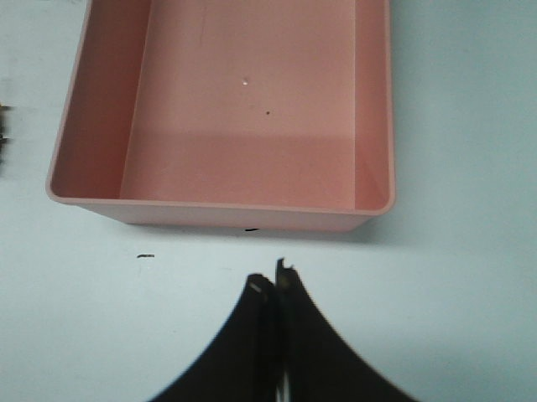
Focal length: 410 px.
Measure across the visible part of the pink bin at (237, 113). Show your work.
True size ~ 23.5 cm
Opposite edges: (64, 115), (391, 115)
Size in the image = 391 - 64 = 327 px
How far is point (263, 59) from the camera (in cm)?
42.7
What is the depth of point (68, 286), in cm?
36.9
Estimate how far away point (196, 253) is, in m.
0.373
